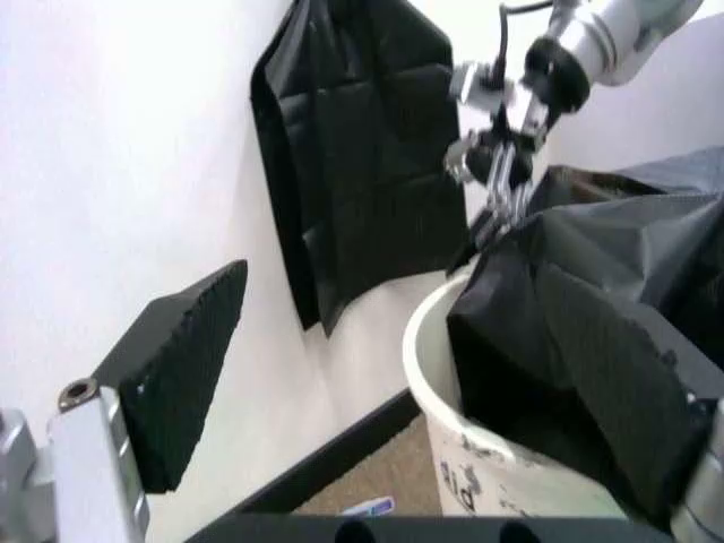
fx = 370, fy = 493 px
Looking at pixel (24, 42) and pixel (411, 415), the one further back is pixel (411, 415).
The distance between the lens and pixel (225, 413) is 51.6 centimeters.
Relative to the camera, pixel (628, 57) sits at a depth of 36.7 centimeters.
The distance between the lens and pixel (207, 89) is 45.6 centimeters.
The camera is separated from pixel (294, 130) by 44.5 centimeters.
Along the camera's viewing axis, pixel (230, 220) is 48.8 centimeters out.
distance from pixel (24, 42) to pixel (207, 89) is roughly 17.3 centimeters
